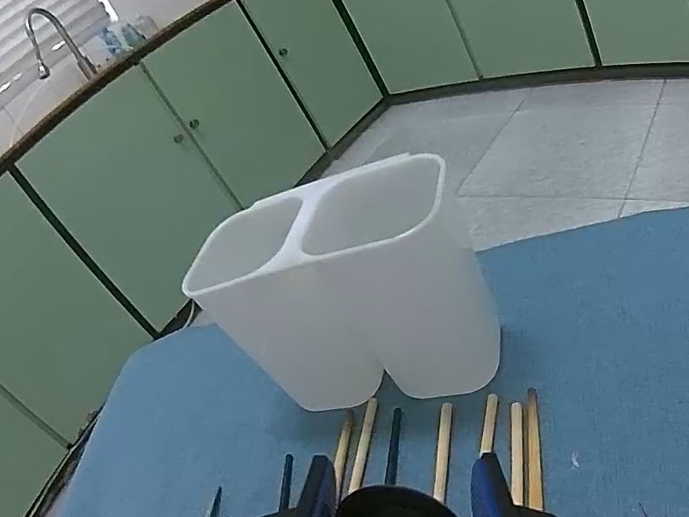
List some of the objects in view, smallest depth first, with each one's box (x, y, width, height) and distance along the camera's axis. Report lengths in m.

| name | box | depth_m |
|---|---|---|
| green cabinet | [18, 67, 220, 262] | 1.319 |
| green cabinet | [144, 6, 179, 200] | 1.491 |

